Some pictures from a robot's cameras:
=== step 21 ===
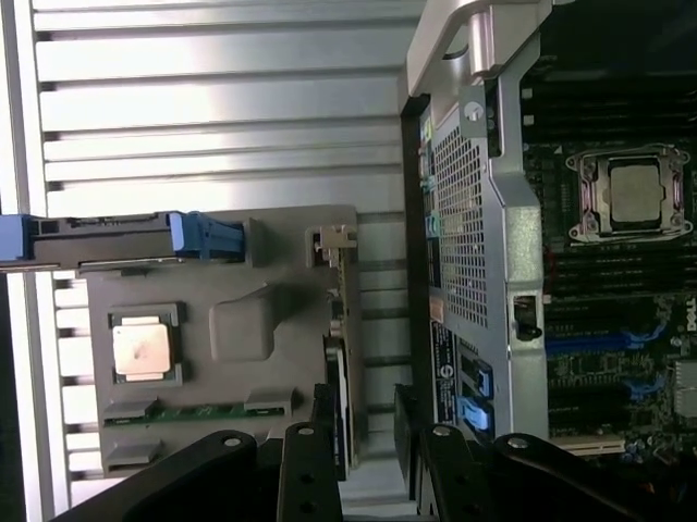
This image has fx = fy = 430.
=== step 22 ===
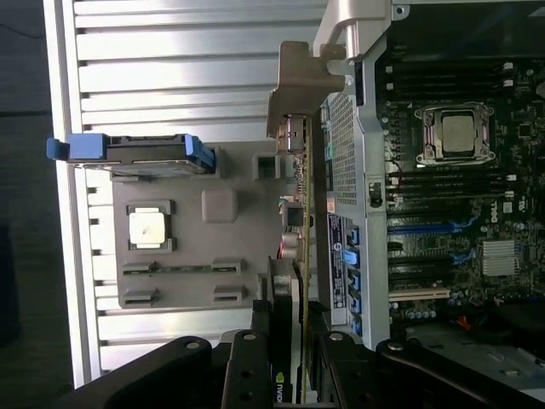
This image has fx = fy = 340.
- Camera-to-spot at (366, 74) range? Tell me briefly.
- Close to 10.9 inches.
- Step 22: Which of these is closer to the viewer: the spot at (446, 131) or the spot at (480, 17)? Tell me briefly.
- The spot at (480, 17).
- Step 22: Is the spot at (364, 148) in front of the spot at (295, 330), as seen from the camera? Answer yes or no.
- no
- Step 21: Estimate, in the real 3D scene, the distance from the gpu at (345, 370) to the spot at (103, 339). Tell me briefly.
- About 8.0 inches.
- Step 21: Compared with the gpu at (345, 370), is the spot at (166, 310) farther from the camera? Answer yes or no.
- yes
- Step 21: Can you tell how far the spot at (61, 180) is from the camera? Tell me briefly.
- 13.7 inches, roughly.
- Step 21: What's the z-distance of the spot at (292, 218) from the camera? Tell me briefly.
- 13.7 inches.
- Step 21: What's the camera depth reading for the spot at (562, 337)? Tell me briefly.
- Depth: 13.4 inches.
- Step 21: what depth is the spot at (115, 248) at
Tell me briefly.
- It's 7.5 inches away.
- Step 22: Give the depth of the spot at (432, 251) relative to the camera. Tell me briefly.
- Depth: 16.7 inches.
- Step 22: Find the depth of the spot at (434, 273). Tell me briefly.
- Around 16.7 inches.
